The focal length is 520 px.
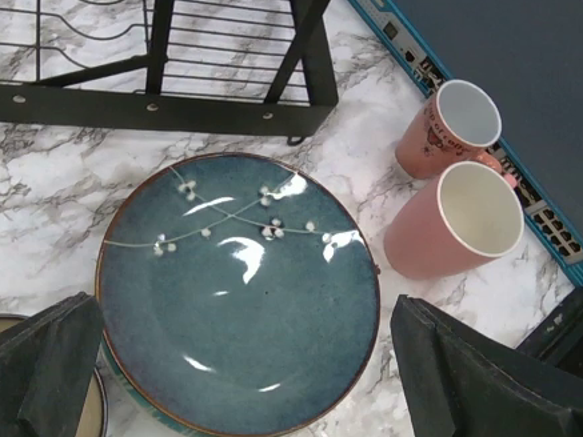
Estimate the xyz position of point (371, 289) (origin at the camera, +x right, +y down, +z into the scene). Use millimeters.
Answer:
(62, 56, 412)

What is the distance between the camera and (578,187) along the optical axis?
56.2 cm

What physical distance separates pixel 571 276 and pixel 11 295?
539mm

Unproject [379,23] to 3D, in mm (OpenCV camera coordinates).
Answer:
(97, -217, 595)

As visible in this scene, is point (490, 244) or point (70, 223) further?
point (490, 244)

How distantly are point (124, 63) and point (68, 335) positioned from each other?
34.0 centimetres

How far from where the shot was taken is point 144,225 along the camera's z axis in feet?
1.227

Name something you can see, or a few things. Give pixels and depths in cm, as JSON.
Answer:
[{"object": "mugs", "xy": [464, 217], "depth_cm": 47.5}, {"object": "dark teal-blue flowered plate", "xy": [238, 291], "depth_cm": 39.2}]

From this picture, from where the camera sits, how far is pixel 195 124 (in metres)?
0.461

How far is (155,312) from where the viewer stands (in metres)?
0.359

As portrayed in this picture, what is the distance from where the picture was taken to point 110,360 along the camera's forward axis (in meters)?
0.330

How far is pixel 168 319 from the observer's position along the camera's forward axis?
0.363 meters

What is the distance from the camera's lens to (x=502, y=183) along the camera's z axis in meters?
0.441

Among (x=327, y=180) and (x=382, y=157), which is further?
(x=382, y=157)

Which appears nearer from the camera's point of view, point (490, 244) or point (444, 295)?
point (490, 244)

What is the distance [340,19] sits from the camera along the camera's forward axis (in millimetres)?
597

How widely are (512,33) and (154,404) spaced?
56.4 centimetres

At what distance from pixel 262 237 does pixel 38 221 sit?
0.174 m
